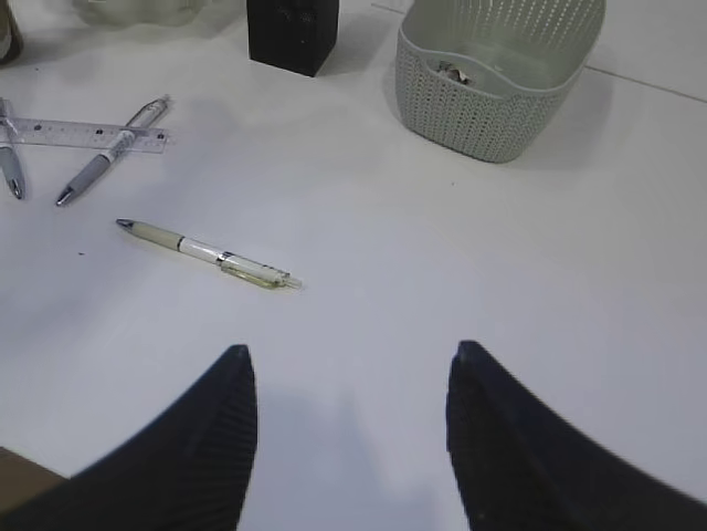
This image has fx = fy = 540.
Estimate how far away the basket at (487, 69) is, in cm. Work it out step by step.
Actual span ~ 14.8 cm
Edges: (396, 81), (574, 81)
Span in the image = 574 - 396 = 178 px
Distance = focal length * actual span / span in the image = 540 * 14.8 / 178 = 44.9 cm
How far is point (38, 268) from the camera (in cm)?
39.0
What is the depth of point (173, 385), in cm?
34.6
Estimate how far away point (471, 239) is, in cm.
44.1
